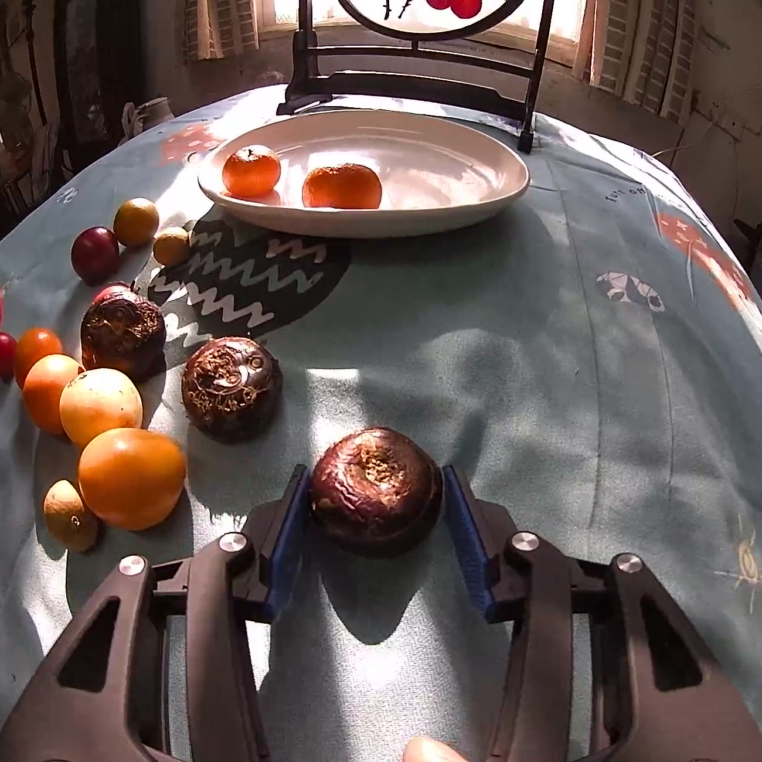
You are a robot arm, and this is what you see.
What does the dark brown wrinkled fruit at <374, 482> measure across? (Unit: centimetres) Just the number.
4

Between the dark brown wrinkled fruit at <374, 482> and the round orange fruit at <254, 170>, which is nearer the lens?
dark brown wrinkled fruit

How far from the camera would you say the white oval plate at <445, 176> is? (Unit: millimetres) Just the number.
263

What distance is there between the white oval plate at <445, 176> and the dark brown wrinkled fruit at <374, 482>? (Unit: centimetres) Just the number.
26

